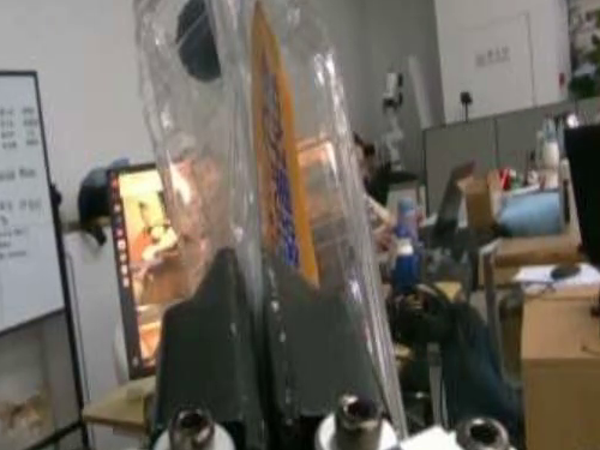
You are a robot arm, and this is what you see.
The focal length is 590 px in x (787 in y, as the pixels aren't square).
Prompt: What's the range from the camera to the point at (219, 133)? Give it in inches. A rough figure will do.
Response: approx. 6 inches

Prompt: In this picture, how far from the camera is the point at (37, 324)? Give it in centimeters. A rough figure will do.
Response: approx. 271 centimeters

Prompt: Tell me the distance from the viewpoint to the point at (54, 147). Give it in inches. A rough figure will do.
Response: approx. 107 inches

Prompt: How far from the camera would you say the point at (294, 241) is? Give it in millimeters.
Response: approx. 150 millimeters

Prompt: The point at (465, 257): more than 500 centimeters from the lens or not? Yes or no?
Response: no

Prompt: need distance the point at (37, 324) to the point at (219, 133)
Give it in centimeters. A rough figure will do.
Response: approx. 289 centimeters

